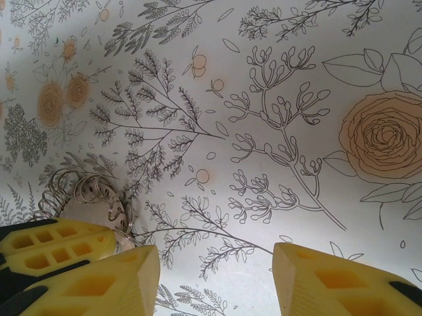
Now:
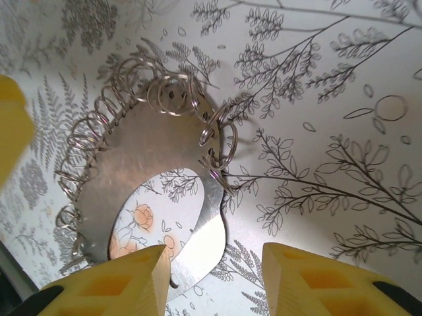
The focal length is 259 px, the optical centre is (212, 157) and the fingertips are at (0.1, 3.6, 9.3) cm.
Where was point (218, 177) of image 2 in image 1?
[130, 238]
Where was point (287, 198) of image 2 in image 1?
[171, 241]
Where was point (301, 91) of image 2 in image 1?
[161, 173]
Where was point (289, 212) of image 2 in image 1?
[174, 250]
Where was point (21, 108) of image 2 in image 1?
out of view
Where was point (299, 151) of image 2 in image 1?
[169, 210]
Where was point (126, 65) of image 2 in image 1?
[59, 172]
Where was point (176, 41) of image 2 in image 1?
[88, 152]
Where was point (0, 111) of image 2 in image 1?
out of view
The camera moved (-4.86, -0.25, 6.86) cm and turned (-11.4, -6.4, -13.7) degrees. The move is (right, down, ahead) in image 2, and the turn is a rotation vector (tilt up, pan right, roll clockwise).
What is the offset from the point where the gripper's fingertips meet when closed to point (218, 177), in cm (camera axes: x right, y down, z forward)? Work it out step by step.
Match in image 1: (130, 238)
Lens distortion: small
Without the rotation = (130, 238) rotated by (11.4, 6.4, 13.7) degrees = (153, 166)
Shift in x = 153 - 218 = -65 px
Pixels from centre = 153 - 212 = -59 px
Depth = (focal length × move right - pixels from centre × move ahead) / shift = (259 × (-4.86) - (-59) × 6.86) / (-65) = (-1258.74 - (-404.74)) / (-65) = -854 / (-65) = 13.1 cm
Right of the camera = (x - centre x) × depth / focal length = (218 - 212) × 13.1 / 259 = 0.3 cm
Down from the camera = (y - centre y) × depth / focal length = (177 - 157) × 13.1 / 259 = 1.0 cm
From the fingertips = (right, down, depth) - fingertips = (0.3, 1.0, 13.1) - (0.1, 3.6, 9.3) = (0.2, -2.6, 3.8) cm
Between the fingers? no
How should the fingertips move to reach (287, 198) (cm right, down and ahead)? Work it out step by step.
Match in image 1: (171, 241)
Lens distortion: small
Without the rotation = (171, 241) rotated by (11.4, 6.4, 13.7) degrees = (189, 179)
Shift in x = 189 - 287 = -98 px
Pixels from centre = 189 - 212 = -23 px
Depth = (focal length × move right - pixels from centre × move ahead) / shift = (259 × (-4.86) - (-23) × 6.86) / (-98) = (-1258.74 - (-157.78)) / (-98) = -1100.96 / (-98) = 11.2 cm
Right of the camera = (x - centre x) × depth / focal length = (287 - 212) × 11.2 / 259 = 3.2 cm
Down from the camera = (y - centre y) × depth / focal length = (198 - 157) × 11.2 / 259 = 1.8 cm
From the fingertips = (right, down, depth) - fingertips = (3.2, 1.8, 11.2) - (0.1, 3.6, 9.3) = (3.1, -1.8, 1.9) cm
Between the fingers? no
